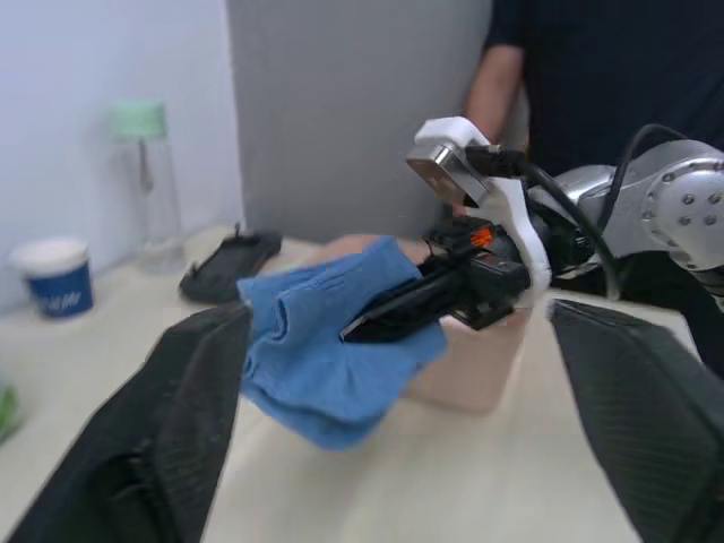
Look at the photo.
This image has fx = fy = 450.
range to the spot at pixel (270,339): 20.9 centimetres
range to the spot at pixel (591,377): 8.6 centimetres
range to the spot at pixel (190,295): 57.9 centimetres
